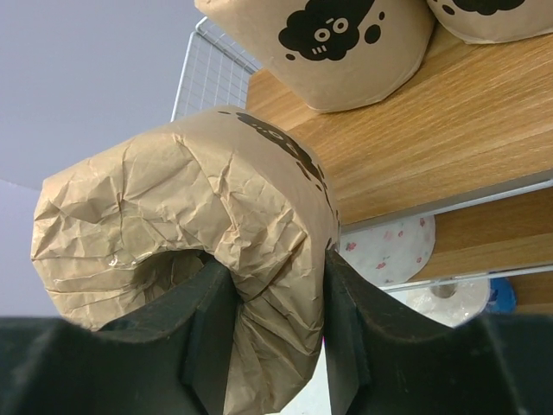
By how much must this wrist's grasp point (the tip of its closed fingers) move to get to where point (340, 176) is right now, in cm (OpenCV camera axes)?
(4.1, -3.8, 9.4)

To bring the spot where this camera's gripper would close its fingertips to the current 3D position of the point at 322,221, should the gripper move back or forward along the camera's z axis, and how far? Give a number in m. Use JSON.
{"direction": "back", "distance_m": 0.022}

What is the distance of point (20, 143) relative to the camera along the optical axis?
698 mm

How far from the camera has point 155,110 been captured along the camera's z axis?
658 millimetres

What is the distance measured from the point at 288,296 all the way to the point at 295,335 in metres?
0.01

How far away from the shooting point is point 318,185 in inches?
5.55

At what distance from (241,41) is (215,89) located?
0.14 m

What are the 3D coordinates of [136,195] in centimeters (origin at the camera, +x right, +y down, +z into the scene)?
(-4.2, -0.4, 11.5)

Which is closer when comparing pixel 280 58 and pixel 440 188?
pixel 440 188

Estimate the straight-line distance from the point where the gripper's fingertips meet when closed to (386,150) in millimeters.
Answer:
112

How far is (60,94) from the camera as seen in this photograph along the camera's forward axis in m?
0.62

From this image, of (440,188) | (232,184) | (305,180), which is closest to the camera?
(232,184)

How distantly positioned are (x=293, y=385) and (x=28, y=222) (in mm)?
837

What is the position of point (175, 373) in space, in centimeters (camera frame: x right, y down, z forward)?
(-1.7, 2.8, 6.3)

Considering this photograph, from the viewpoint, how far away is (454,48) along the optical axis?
0.699 ft

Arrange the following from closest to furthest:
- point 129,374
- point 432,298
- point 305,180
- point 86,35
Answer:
point 129,374 < point 305,180 < point 432,298 < point 86,35

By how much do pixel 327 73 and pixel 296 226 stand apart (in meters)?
0.14

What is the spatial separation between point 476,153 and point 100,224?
17.1 centimetres

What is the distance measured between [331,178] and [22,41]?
0.54 m

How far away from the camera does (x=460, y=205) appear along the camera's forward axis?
190 mm

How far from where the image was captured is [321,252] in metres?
0.12

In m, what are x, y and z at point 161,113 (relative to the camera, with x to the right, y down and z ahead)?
(-0.203, -0.166, 0.667)

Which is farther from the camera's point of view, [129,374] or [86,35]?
[86,35]

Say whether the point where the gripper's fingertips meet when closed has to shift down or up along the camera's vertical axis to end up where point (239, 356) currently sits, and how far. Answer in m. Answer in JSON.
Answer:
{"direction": "down", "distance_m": 0.031}

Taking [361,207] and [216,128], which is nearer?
[216,128]

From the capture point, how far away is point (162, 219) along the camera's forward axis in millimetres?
115

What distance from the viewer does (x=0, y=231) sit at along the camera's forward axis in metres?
0.74
